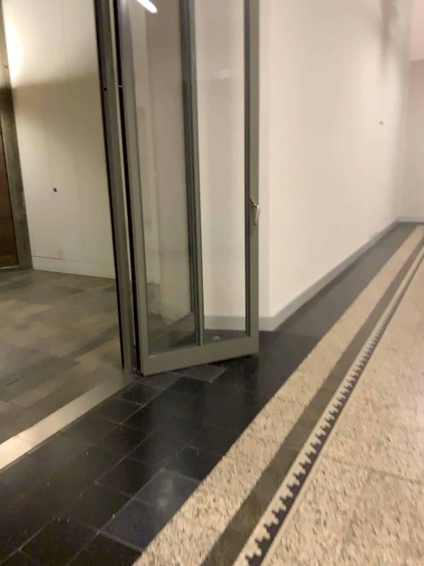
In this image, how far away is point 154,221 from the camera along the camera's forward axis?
3777mm

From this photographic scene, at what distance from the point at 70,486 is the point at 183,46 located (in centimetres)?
233

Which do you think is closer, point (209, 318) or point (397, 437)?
point (397, 437)

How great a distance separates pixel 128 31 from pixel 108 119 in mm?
472

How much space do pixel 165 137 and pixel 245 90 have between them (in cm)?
73

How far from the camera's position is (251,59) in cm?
315

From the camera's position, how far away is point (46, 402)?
104 inches

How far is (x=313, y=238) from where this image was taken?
4586 millimetres

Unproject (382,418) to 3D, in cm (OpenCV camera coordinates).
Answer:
(87, 72, 240)

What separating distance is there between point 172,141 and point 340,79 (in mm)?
2350

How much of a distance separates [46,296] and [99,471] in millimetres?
3114

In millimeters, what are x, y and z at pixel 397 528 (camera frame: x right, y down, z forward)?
(670, 903, 1688)

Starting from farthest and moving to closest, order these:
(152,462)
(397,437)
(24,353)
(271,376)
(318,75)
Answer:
(318,75), (24,353), (271,376), (397,437), (152,462)

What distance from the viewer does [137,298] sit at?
2.96 meters

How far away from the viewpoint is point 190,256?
9.64 feet

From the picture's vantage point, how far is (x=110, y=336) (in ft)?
12.0

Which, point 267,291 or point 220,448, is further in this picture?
point 267,291

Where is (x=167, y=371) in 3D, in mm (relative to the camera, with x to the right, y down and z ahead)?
(-272, 594, 2951)

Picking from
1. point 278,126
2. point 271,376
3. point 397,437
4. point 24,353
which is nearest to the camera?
point 397,437

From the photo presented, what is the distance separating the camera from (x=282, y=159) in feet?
12.4

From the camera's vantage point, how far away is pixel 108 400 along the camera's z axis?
2.63m

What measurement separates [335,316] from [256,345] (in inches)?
41.7
